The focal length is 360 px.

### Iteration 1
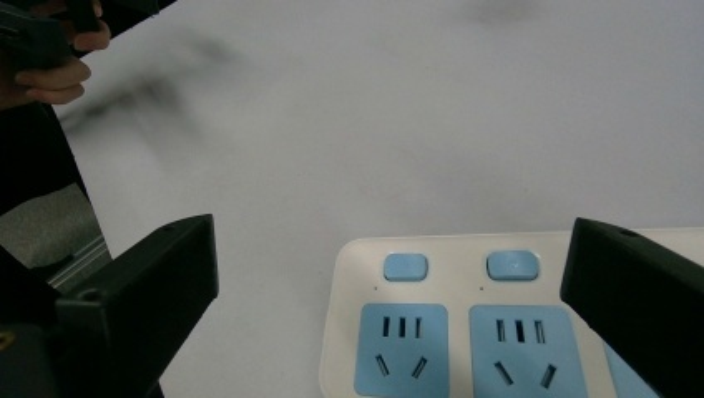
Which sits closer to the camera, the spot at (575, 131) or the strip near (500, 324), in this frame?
The strip near (500, 324), it seems.

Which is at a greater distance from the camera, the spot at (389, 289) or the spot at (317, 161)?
The spot at (317, 161) is the more distant one.

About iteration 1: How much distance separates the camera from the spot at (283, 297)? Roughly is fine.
Somewhere near 8 inches.

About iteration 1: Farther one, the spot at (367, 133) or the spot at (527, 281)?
The farther one is the spot at (367, 133).


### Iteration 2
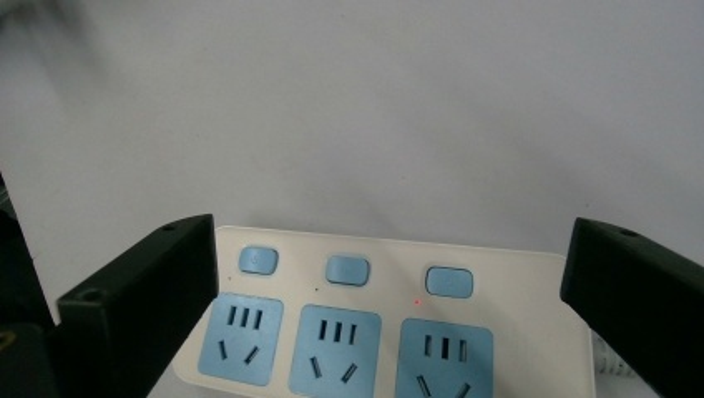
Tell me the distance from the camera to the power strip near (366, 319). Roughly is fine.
I'd say 6 inches.


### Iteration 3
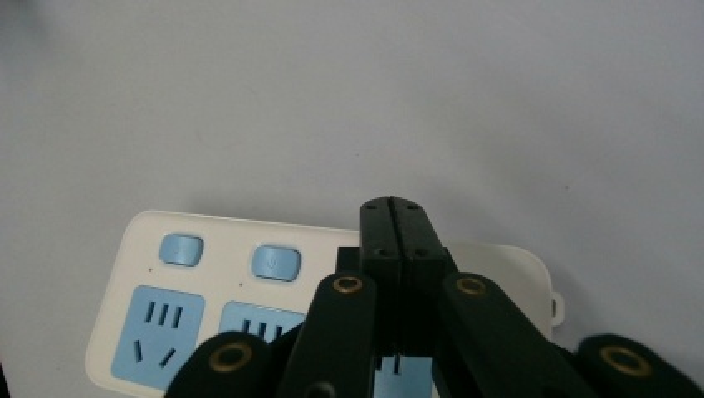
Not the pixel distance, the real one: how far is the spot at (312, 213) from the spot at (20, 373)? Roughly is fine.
Somewhere around 7 inches.

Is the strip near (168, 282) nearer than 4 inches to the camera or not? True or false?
false

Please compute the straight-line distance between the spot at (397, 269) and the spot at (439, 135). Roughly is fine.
Looks like 4 inches.


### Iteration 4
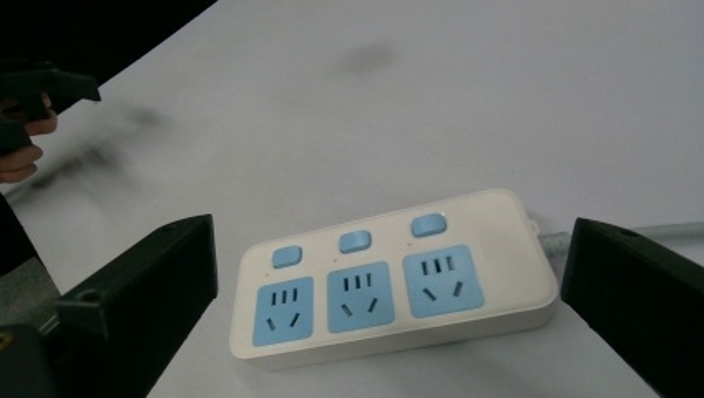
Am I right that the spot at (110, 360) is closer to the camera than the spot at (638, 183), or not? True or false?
true

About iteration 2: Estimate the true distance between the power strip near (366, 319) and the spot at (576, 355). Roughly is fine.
3 inches

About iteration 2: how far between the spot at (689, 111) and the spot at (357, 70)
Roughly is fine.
Just about 7 inches.

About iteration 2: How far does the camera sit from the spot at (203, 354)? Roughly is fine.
That's 6 inches.

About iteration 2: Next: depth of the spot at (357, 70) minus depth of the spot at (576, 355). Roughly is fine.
4 inches behind.

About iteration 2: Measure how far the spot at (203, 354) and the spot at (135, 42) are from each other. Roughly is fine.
The distance is about 10 inches.

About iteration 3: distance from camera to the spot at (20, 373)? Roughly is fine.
Roughly 7 inches.

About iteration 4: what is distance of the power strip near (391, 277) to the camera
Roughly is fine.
About 7 inches from the camera.

